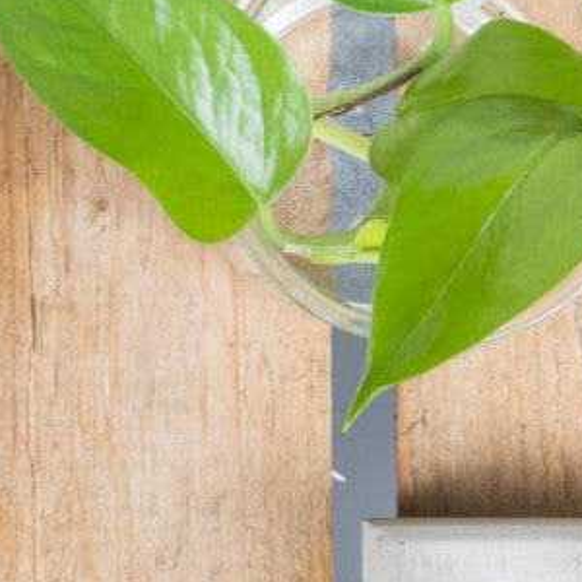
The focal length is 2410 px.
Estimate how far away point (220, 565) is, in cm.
63.1
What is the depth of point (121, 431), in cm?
63.0
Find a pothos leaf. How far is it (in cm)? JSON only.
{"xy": [499, 193], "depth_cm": 43.3}
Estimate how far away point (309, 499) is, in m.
0.633
